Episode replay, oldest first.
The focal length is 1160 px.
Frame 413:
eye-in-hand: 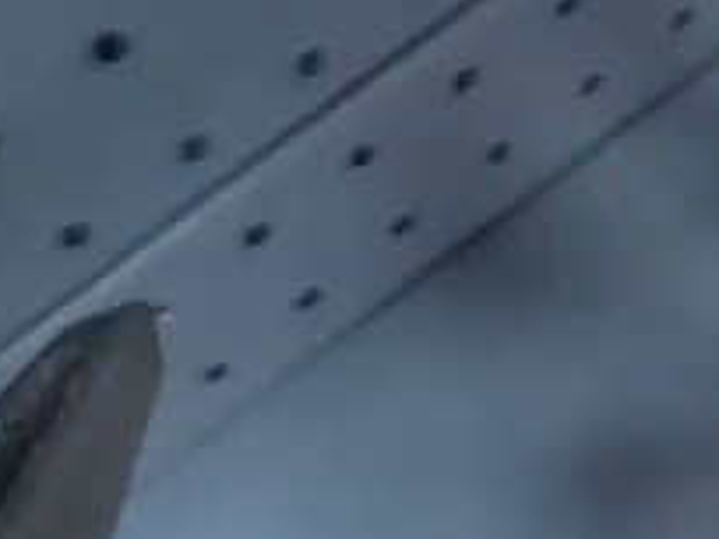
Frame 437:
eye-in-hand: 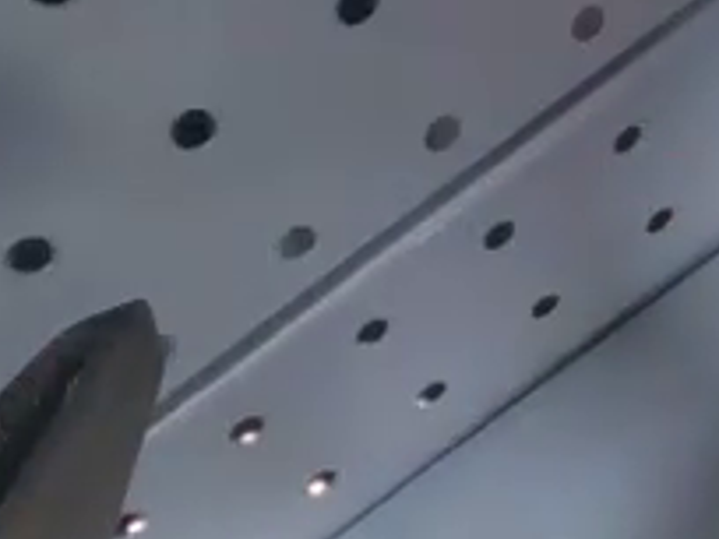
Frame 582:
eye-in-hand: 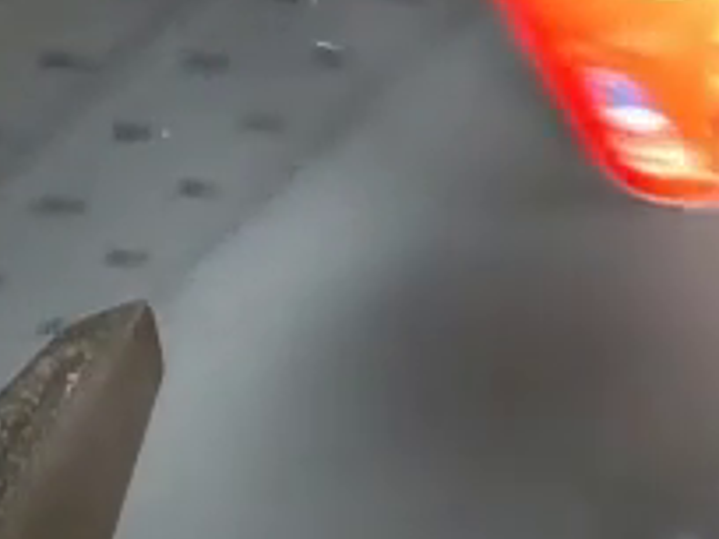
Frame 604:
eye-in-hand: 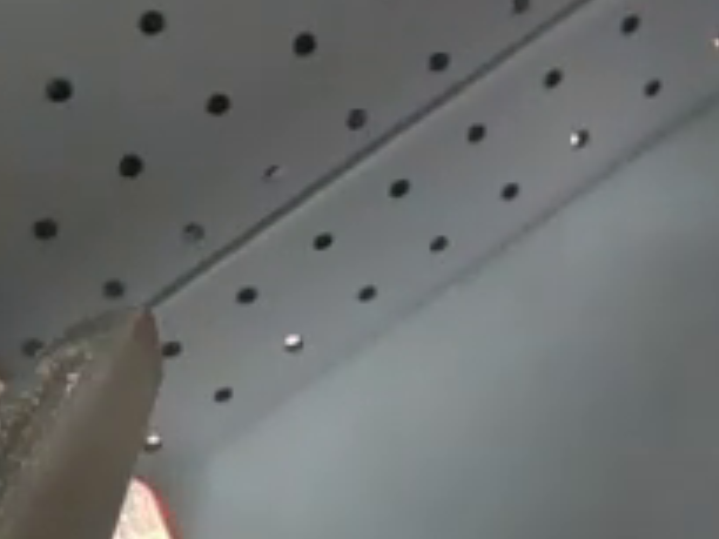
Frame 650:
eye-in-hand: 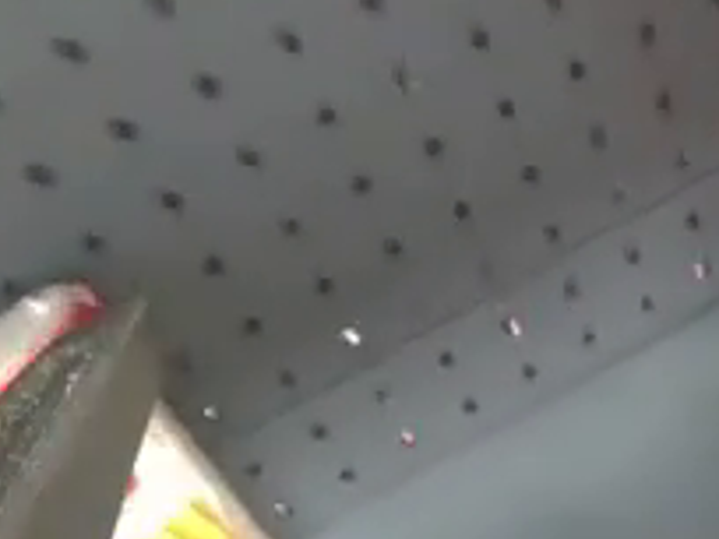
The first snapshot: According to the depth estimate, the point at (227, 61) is 7.8 inches from the camera.
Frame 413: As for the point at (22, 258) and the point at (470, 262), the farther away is the point at (470, 262).
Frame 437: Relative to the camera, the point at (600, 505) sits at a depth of 7.6 inches.
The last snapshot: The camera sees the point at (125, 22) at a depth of 12.1 inches.
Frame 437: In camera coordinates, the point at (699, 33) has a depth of 6.6 inches.
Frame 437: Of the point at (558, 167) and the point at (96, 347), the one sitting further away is the point at (558, 167).
